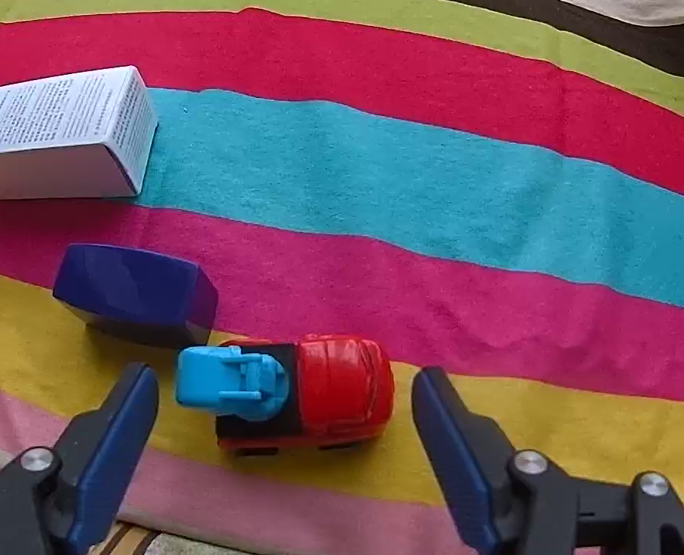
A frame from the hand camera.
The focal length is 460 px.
What distance is pixel column 447, row 307 from the camera at?
a. 8cm b. 16cm c. 31cm d. 4cm
b
What distance is pixel column 242, row 495 from the camera at?
a. 8cm b. 3cm c. 5cm d. 13cm
d
What distance is pixel column 199, row 464 from the camera at?
a. 6cm b. 9cm c. 20cm d. 13cm
d
What distance is pixel column 18, row 15 from the camera at?
a. 23cm b. 13cm
a
